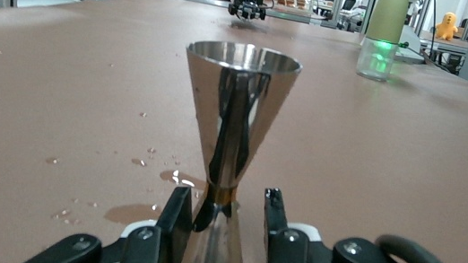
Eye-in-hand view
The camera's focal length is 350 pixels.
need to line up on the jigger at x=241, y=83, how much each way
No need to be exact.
right 1 centimeter; up 7 centimeters
